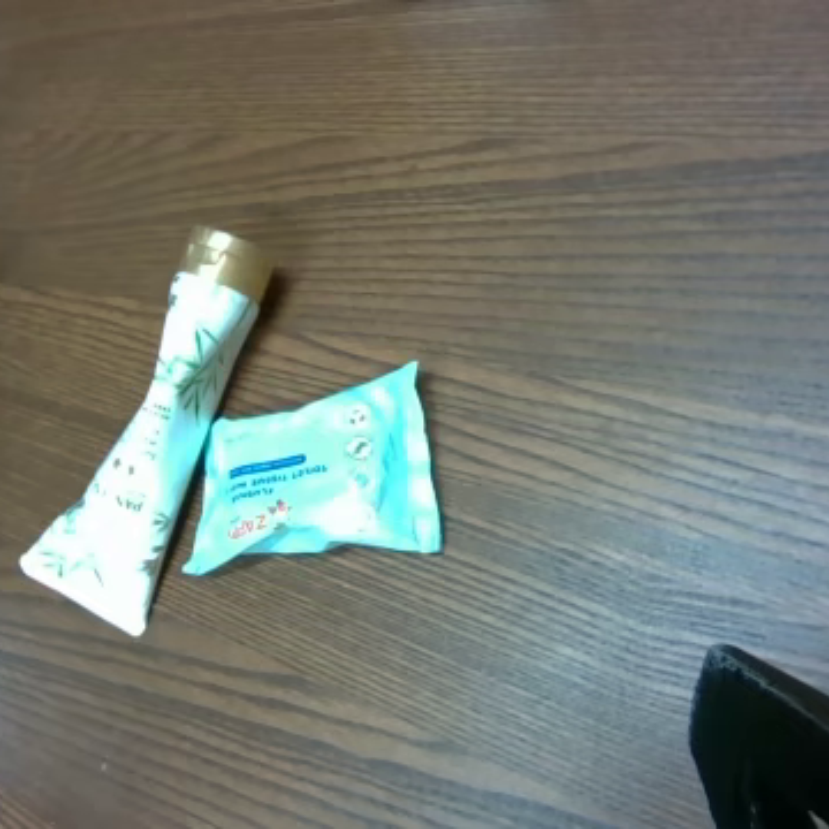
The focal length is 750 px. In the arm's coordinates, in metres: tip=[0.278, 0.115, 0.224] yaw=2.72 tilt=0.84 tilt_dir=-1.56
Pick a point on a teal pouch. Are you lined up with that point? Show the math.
Teal pouch: pixel (316, 468)
Spot straight below the gripper: (573, 665)
Offset right in the picture ~ -0.103 m
Offset up in the picture ~ 0.084 m
Picture right, in the arm's axes = (cos(yaw), sin(yaw)) = (cos(2.72), sin(2.72)) = (-0.912, 0.409)
Picture up, in the arm's axes = (-sin(yaw), cos(yaw)) = (-0.409, -0.912)
Move = offset right * picture right + offset up * picture up = -0.103 * (-0.912, 0.409) + 0.084 * (-0.409, -0.912) = (0.060, -0.119) m
Target = tip + move = (0.278, 0.115) + (0.060, -0.119) = (0.338, -0.004) m
Distance to move = sqrt(0.060**2 + (-0.119)**2) = 0.133 m
Lined up (within 0.02 m)? 0.133 >= 0.02, so no
